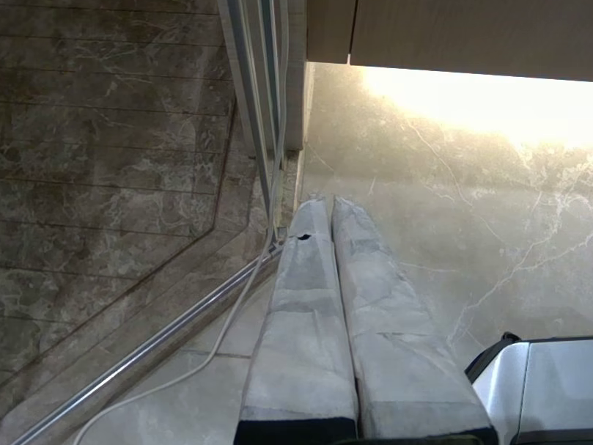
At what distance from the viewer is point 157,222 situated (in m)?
0.709

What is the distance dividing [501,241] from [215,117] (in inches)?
19.20

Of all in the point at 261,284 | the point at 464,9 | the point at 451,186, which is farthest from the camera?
the point at 451,186

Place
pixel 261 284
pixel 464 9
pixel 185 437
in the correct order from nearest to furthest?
1. pixel 464 9
2. pixel 185 437
3. pixel 261 284

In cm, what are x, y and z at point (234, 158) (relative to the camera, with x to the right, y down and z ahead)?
(-10.1, -10.2, 76.4)

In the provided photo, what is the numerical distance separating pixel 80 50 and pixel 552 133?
0.817 meters

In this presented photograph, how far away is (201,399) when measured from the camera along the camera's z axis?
627mm

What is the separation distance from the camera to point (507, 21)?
534 mm

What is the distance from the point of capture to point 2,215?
0.702 m

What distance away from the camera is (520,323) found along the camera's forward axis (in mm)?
667

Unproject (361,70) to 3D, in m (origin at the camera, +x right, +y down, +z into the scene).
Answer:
(0.111, -0.265, 0.841)

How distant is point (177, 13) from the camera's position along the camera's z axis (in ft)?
2.823

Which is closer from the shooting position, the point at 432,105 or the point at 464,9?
the point at 464,9

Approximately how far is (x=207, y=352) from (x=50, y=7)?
2.262 feet

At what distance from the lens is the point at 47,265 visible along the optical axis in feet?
2.212

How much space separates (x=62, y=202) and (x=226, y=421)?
1.326ft

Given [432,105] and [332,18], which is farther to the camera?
[432,105]

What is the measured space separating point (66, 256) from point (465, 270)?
1.908 ft

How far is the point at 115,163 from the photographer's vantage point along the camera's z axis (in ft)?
2.447

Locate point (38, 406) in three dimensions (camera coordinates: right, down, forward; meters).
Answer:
(-0.337, 0.240, 0.605)

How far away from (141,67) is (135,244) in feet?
1.063

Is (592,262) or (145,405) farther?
(592,262)

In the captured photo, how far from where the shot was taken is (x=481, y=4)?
1.695ft
